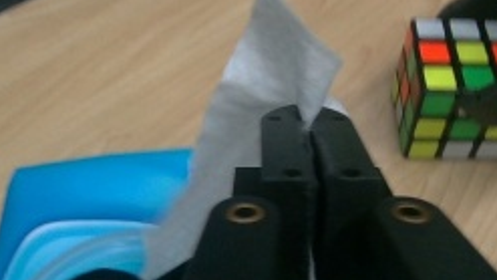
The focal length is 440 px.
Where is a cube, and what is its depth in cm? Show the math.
Location: (461, 53)
Edge pixels: (459, 19), (459, 158)
Size in the image = 158 − 19 = 139 px
Real size ≈ 7.7 cm
Depth = focal length × real size / size in the image = 440 × 7.7 / 139 = 24.4 cm
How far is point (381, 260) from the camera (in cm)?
6.8
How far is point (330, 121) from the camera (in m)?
0.101
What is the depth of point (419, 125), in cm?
23.1
